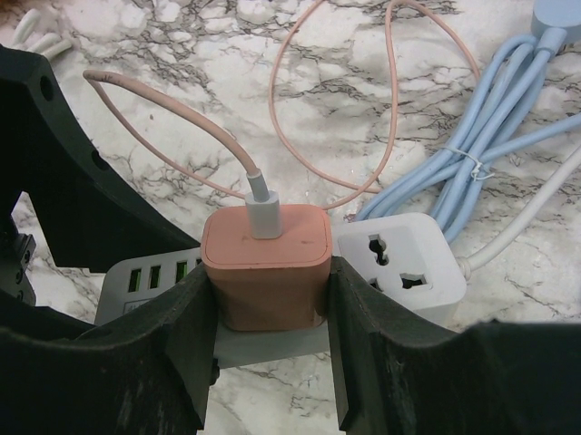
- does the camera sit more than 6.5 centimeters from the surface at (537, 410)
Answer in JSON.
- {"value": false}
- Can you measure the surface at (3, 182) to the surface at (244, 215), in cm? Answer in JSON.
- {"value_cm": 8.5}
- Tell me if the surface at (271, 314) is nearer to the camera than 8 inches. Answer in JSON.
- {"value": true}
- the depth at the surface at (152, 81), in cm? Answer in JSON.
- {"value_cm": 33.5}
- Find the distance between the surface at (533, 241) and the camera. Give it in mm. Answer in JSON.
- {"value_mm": 225}
